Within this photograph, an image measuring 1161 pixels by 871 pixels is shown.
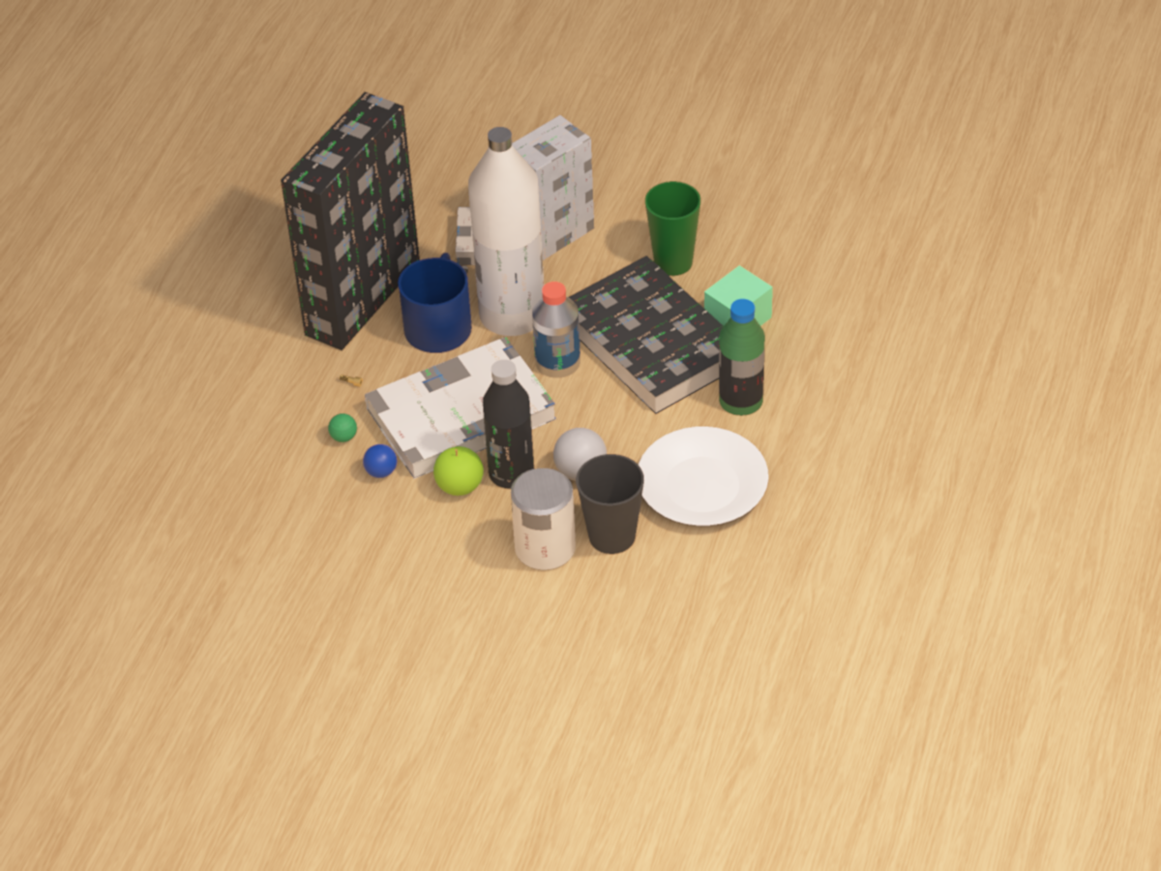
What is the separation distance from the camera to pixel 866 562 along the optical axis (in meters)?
3.239

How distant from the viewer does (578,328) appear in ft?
11.240

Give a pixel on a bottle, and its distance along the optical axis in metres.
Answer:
(741, 361), 3.334 metres

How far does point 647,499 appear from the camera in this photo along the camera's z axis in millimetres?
3290

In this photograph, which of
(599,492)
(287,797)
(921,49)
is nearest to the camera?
(287,797)

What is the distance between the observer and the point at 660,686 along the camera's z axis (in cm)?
312.4

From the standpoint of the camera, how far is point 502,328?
138.12 inches

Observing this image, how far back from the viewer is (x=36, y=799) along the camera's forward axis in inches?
119.88

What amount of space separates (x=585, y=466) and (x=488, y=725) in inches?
13.46

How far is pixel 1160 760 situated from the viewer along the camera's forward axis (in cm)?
303.2

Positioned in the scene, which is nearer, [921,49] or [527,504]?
[527,504]

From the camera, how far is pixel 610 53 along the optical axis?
3.896 m

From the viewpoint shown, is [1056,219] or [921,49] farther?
[921,49]

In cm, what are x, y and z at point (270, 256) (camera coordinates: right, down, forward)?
(-42.0, -24.2, 363.2)

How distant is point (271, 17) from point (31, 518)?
994 millimetres

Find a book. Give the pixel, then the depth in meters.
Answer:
(448, 405), 3.397 meters

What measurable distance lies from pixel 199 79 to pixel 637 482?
3.507 ft

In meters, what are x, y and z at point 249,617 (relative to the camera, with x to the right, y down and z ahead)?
(-0.397, 0.219, 3.213)

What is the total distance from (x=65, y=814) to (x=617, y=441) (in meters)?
0.835
